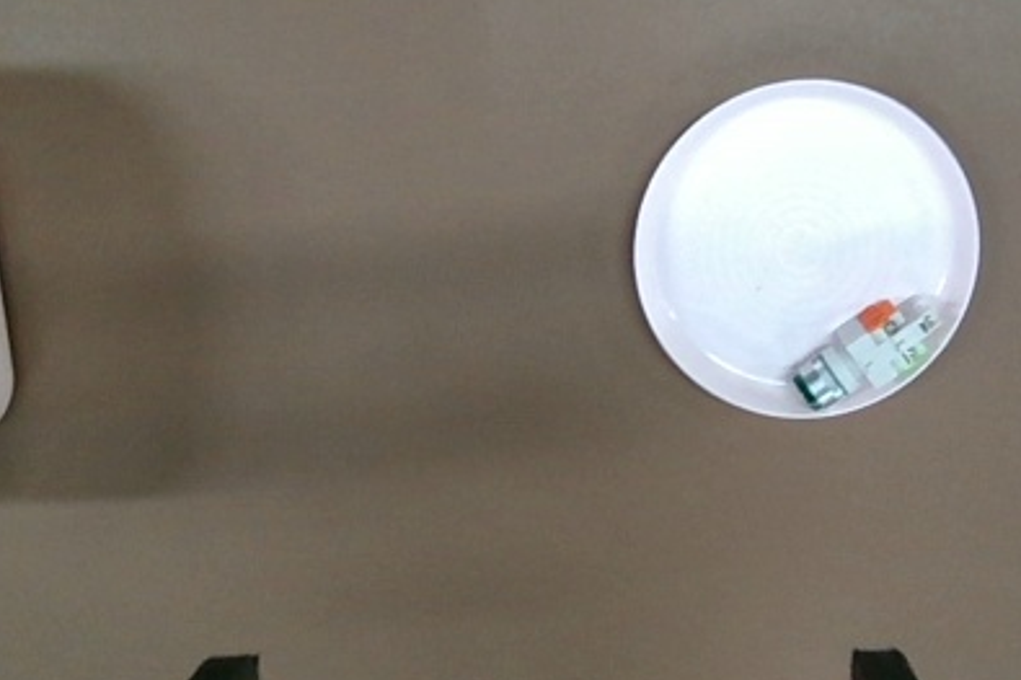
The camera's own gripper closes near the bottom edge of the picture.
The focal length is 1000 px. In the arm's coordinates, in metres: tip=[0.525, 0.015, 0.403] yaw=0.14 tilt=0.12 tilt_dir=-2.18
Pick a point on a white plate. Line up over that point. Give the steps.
White plate: pixel (810, 200)
Where the gripper would land: (653, 271)
Gap right in the image ≈ 0.085 m
Gap up in the image ≈ 0.038 m
Image right, in the arm's axes = (cos(yaw), sin(yaw)) = (cos(0.14), sin(0.14)) = (0.990, 0.140)
Image up, in the arm's axes = (-sin(yaw), cos(yaw)) = (-0.140, 0.990)
Move = gap right · image right + gap up · image up = 0.085 · (0.990, 0.140) + 0.038 · (-0.140, 0.990) = (0.079, 0.050) m
Target = tip + move = (0.525, 0.015) + (0.079, 0.050) = (0.604, 0.065) m
Length of the move = √(0.079² + 0.050²) = 0.093 m
Lined up to begin with (within 0.02 m)? 0.093 ≥ 0.02, so no
